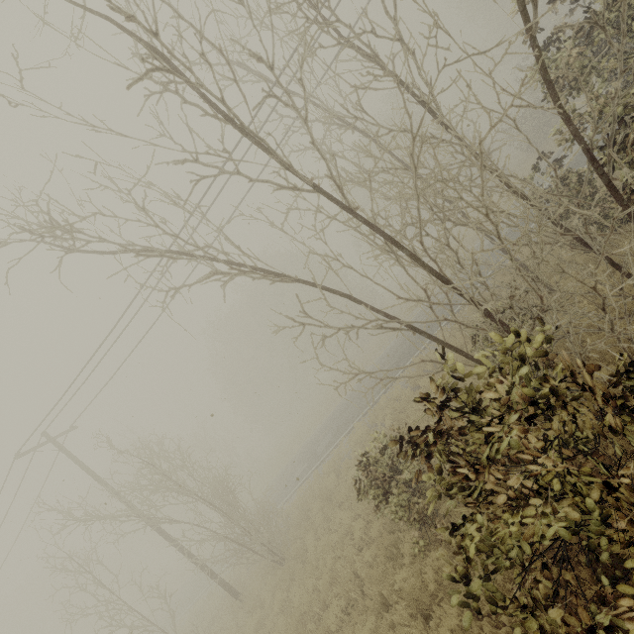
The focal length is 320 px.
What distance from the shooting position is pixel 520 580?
344 centimetres

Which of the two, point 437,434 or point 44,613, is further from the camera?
point 44,613

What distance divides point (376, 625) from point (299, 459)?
17757 mm

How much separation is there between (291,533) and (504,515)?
1437 centimetres

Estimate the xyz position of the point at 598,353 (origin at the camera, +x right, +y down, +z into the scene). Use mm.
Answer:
(5713, 733, 6426)

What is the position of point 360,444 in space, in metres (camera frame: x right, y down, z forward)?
(2.07, 6.11, 15.22)

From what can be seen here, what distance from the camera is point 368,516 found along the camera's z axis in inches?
409

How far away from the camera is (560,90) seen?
6.67 m

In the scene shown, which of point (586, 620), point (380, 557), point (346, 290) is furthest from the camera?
point (346, 290)

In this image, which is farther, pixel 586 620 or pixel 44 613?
pixel 44 613

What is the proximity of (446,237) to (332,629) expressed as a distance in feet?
30.3

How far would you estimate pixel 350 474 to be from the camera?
513 inches

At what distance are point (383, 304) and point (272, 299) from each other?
44.9 feet

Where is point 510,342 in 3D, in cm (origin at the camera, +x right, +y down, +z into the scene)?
(213, 28, 348)

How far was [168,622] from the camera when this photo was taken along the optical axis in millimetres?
25172

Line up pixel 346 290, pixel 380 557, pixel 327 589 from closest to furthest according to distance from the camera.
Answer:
1. pixel 380 557
2. pixel 327 589
3. pixel 346 290

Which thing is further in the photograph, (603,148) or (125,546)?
(125,546)
